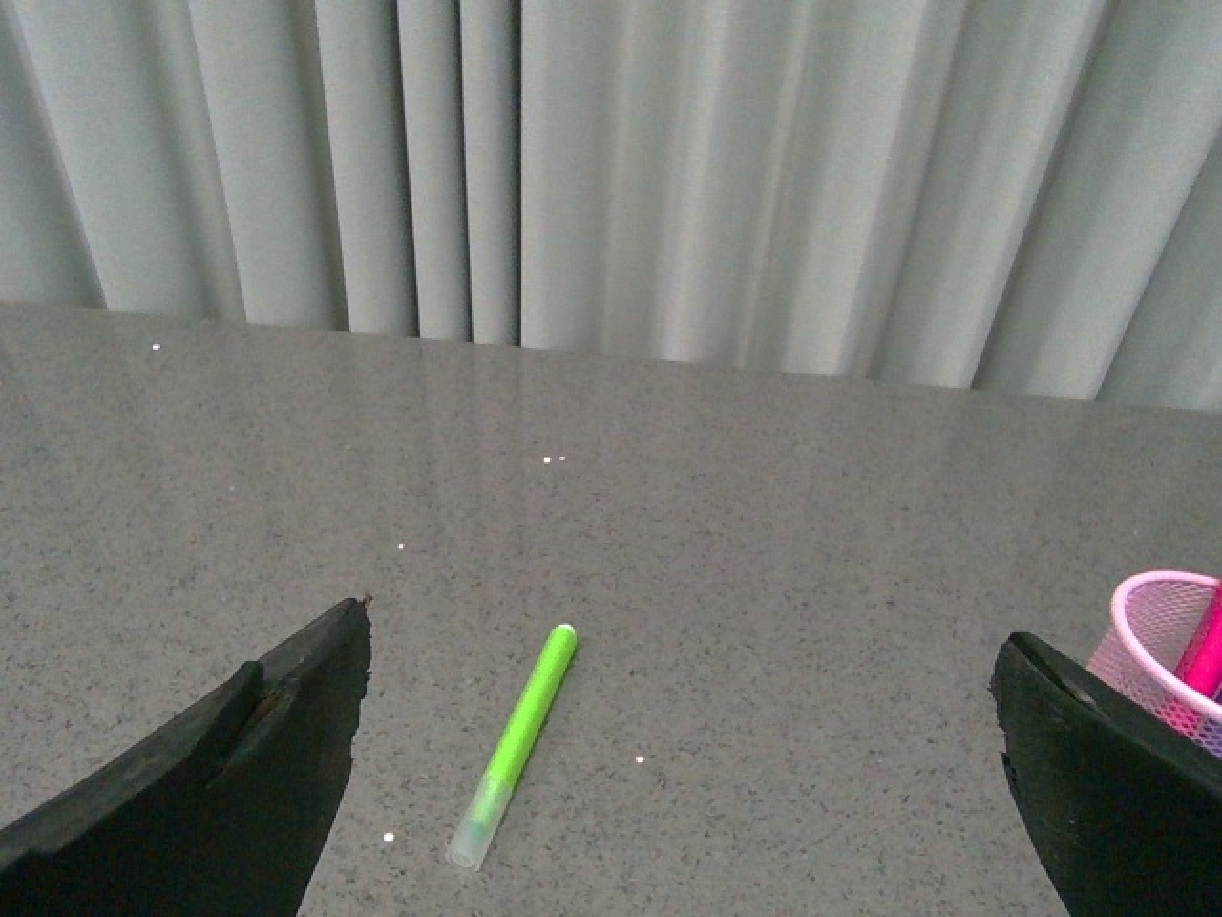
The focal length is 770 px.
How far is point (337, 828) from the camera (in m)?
0.319
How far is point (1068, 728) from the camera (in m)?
0.085
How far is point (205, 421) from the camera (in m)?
0.593
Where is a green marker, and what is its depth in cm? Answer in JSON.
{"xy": [506, 763], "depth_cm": 34.0}
